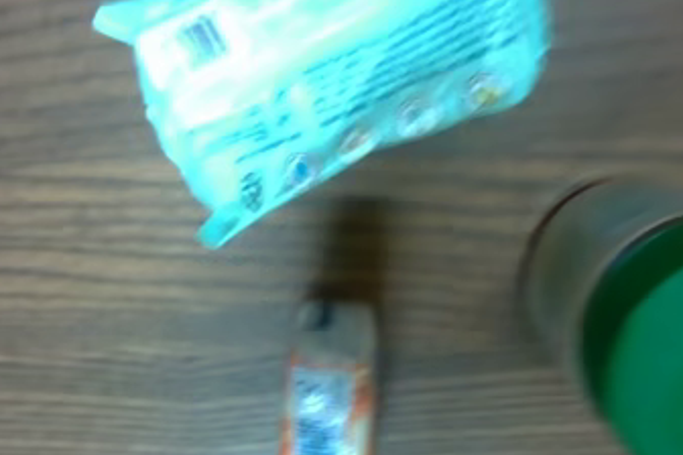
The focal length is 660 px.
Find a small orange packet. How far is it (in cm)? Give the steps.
Position in the image: (330, 407)
Opposite edges: (283, 430), (372, 436)
Size in the image = sqrt((372 - 283)^2 + (436 - 430)^2) = 89 px
Real size ≈ 2.7 cm
Distance from the camera = focal length * real size / size in the image = 660 * 2.7 / 89 = 20.0 cm
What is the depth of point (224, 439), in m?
0.259
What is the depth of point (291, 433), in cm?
19.1
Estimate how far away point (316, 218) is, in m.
0.227
